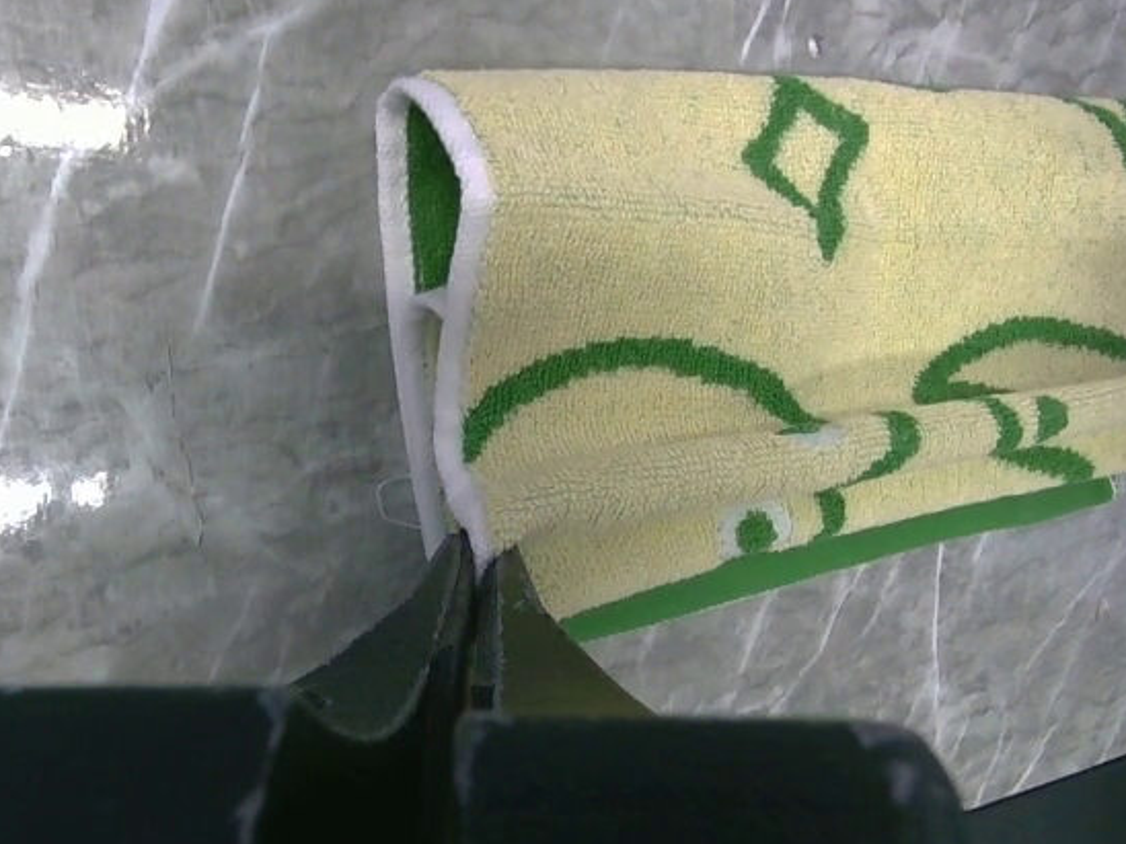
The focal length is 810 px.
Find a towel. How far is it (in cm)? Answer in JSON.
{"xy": [740, 335], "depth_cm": 18.6}
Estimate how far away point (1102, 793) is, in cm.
33.5
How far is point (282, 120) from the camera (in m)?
0.159
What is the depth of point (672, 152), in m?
0.172
